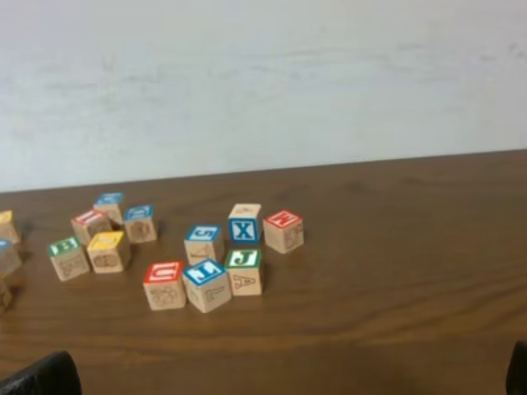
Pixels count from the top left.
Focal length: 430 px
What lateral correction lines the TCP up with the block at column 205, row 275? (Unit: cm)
Left by 6.9cm

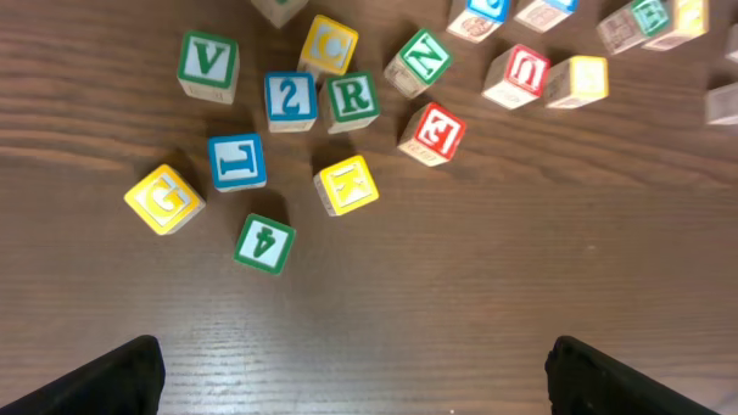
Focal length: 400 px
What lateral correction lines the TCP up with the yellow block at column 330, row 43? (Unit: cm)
Left by 1.3cm

